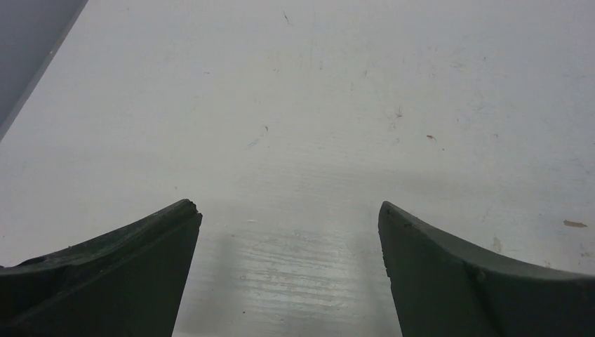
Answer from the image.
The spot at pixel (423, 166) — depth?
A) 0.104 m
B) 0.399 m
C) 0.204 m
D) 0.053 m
C
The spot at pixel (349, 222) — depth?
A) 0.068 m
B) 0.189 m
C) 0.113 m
B
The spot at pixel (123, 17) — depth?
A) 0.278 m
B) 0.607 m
A
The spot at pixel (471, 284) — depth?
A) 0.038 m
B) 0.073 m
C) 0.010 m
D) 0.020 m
B
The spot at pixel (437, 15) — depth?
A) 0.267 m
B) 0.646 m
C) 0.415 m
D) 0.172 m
A
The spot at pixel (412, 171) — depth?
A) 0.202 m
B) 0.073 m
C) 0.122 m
A
